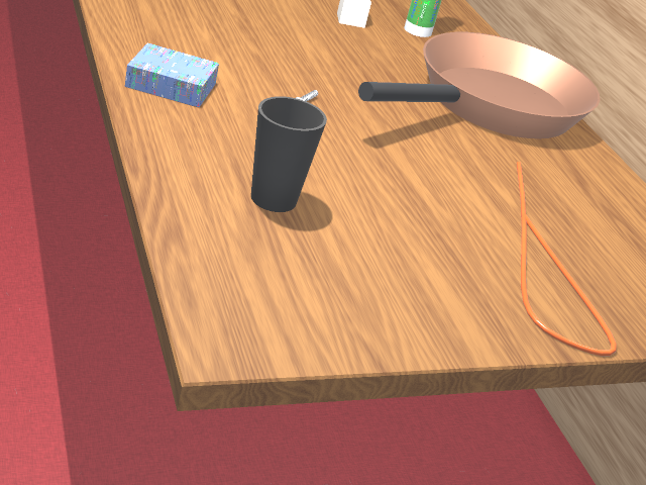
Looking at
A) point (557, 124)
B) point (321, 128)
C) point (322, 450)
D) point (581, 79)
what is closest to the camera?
point (321, 128)

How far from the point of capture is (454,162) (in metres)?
1.16

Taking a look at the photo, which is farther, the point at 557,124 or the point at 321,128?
the point at 557,124

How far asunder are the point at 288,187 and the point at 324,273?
0.335 ft

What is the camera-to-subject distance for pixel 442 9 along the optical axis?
1.58 metres

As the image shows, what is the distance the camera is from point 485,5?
2041mm

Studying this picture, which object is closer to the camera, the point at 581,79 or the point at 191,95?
the point at 191,95

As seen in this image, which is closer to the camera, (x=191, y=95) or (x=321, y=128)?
(x=321, y=128)

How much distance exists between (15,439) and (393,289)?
0.83 metres

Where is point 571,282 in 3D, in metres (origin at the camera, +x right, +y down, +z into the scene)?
(0.248, 0.040, 0.991)

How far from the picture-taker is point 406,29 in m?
1.47

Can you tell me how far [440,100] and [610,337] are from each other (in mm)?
403

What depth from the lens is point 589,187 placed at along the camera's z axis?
3.874 feet

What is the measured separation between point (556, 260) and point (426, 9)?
558 millimetres

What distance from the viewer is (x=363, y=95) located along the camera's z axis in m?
1.11

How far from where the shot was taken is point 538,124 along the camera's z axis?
1229 millimetres

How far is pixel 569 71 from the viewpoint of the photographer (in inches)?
53.96

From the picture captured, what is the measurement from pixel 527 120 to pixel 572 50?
1.973 ft

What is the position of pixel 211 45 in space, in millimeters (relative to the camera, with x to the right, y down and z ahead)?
(-143, -251, 1278)

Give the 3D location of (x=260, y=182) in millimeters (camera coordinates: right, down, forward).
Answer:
(-60, -58, 973)

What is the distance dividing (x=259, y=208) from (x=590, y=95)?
55.7 cm

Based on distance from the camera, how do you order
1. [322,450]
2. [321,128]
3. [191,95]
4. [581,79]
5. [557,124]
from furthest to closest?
[322,450], [581,79], [557,124], [191,95], [321,128]

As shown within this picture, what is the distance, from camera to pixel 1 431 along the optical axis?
1514 mm
